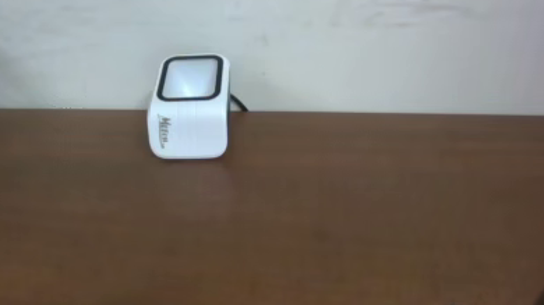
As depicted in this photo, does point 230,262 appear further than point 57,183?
No

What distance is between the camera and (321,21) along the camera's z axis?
1.929 feet

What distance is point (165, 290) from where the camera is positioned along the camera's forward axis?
333 mm

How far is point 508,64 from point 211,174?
39.2 cm

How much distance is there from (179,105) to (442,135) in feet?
1.025

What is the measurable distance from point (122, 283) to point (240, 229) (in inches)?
4.43

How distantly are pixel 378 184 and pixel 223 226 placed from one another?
164 millimetres

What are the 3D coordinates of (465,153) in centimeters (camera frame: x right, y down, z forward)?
(20.9, 0.2, 52.3)

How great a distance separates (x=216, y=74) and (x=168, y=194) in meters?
0.168

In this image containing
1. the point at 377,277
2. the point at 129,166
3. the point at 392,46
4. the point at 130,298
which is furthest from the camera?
the point at 392,46

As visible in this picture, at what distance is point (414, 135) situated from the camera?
564mm

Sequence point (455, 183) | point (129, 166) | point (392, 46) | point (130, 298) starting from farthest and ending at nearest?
point (392, 46) → point (129, 166) → point (455, 183) → point (130, 298)

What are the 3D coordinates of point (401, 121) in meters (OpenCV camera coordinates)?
(0.161, -0.038, 0.598)

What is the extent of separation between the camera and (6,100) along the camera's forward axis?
0.674 m

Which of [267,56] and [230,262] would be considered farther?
[267,56]

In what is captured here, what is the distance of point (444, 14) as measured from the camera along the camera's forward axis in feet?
1.879

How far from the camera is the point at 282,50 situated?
608 millimetres

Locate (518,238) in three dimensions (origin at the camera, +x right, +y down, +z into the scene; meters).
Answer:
(0.199, 0.071, 0.392)

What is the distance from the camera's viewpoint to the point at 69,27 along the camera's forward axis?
0.615m

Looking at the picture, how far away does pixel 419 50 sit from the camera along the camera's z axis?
1.947 feet

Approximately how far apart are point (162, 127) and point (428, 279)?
30.5 centimetres

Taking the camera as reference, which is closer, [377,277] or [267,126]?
[377,277]

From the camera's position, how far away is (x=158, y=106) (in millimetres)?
497
